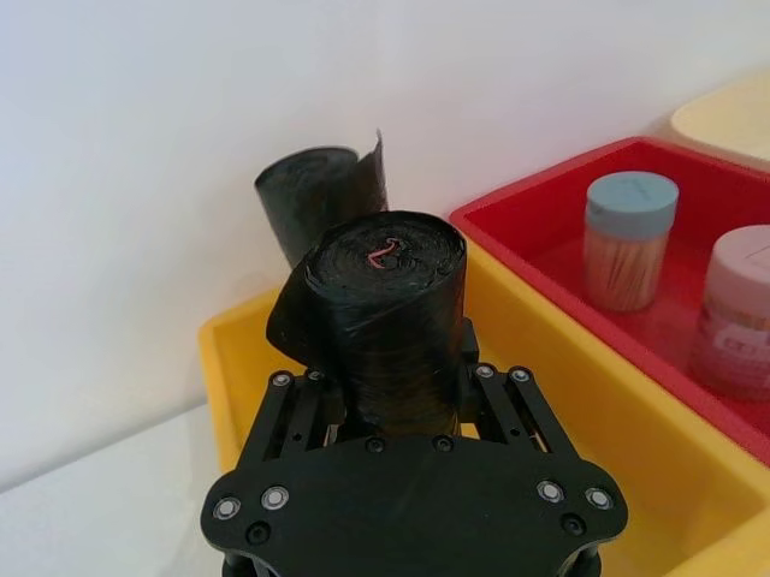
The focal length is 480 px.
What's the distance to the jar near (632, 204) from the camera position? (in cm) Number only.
28
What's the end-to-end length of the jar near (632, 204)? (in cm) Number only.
9
